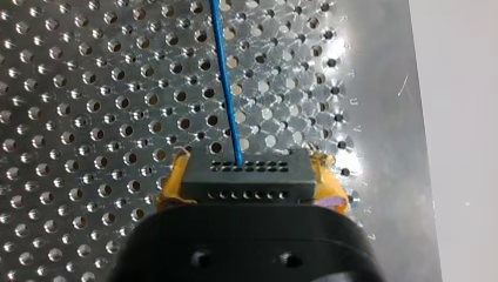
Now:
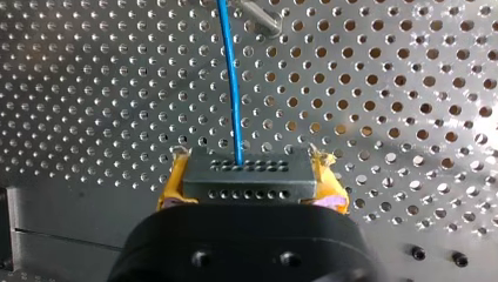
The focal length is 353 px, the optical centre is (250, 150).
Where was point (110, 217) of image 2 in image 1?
out of view
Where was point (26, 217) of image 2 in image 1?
out of view
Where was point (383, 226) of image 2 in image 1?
out of view
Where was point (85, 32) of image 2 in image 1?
out of view
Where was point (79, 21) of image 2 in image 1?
out of view
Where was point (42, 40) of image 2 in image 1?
out of view
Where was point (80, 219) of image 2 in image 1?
out of view
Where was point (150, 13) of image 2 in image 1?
out of view
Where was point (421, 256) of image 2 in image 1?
out of view
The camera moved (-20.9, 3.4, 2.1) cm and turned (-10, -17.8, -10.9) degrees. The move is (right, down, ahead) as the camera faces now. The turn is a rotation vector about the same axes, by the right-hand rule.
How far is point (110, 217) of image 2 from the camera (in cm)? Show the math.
Match in image 1: out of view, so can't triangulate
Estimated depth ≈ 38.8 cm
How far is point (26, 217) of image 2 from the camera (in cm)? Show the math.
Match in image 1: out of view, so can't triangulate
Estimated depth ≈ 42.5 cm
